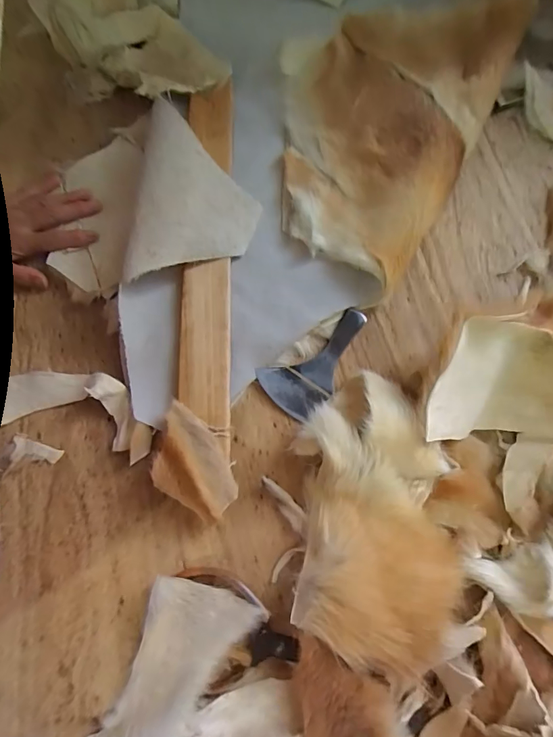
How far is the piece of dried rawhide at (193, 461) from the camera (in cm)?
40.2
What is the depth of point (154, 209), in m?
0.445
